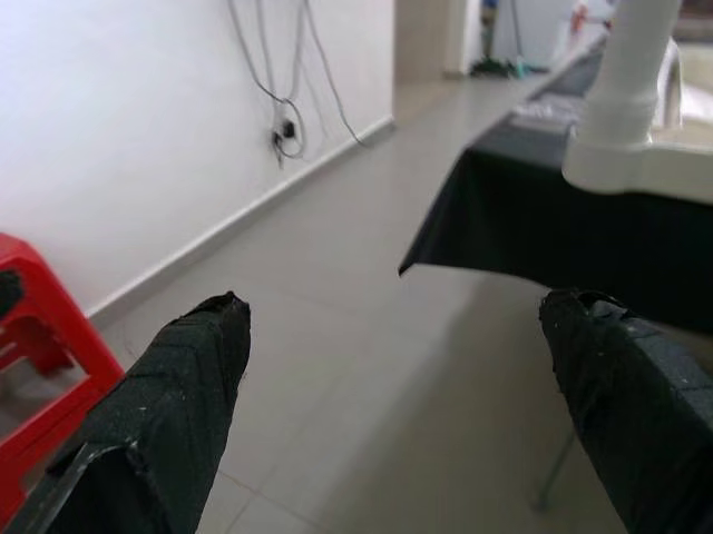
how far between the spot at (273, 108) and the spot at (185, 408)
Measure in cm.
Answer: About 170.3 cm.
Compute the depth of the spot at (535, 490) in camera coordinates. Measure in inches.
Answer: About 33.1 in.
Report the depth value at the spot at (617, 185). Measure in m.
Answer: About 0.294 m.
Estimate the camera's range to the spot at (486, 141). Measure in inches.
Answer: About 15.9 in.
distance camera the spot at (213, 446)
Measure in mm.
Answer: About 79 mm.
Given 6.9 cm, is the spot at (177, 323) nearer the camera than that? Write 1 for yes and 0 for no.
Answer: 0
